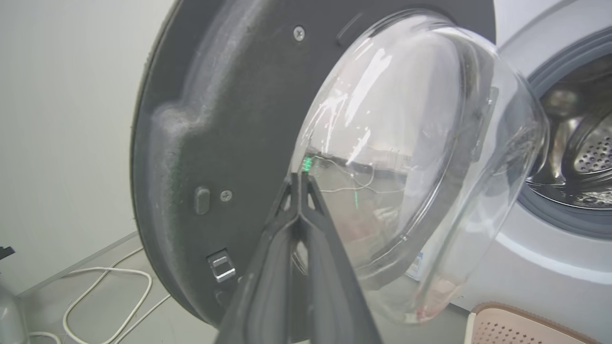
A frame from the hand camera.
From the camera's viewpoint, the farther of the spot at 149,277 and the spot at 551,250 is the spot at 149,277.
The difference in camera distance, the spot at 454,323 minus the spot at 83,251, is -25 cm.
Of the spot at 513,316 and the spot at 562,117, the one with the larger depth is the spot at 513,316.
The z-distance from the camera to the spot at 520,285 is 47 cm.
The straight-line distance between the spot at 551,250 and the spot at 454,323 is 28 cm.
